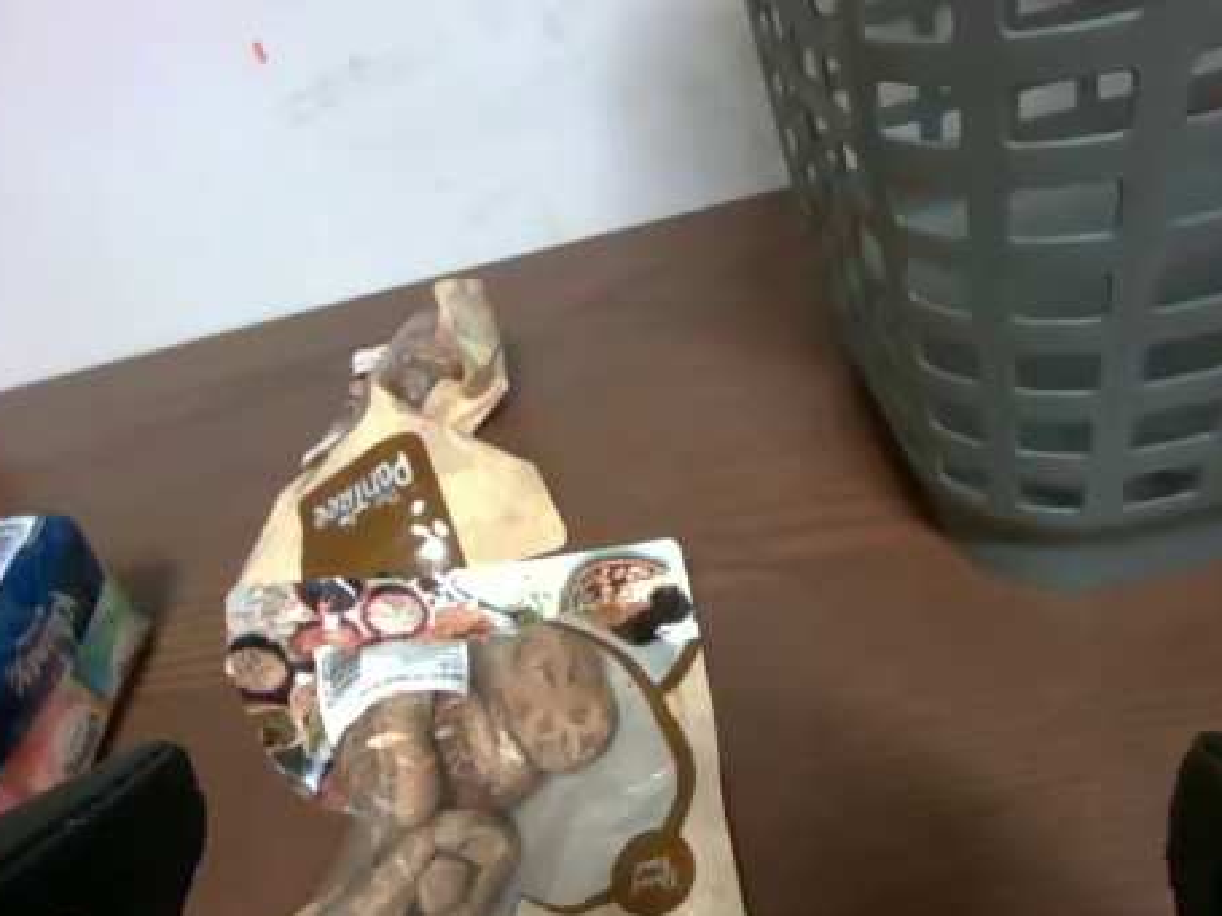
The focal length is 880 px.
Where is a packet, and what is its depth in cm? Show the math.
Position in the image: (490, 721)
Endpoints: (296, 783), (716, 750)
Size in the image = sqrt((716 - 296)^2 + (783 - 750)^2) = 421 px
True size: about 12.8 cm
Depth = focal length * true size / size in the image = 880 * 12.8 / 421 = 26.8 cm
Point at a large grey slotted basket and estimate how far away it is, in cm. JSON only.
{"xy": [1134, 189], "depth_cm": 17.4}
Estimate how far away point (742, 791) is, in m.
0.27
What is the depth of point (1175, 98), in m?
0.16
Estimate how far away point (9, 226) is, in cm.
60.5
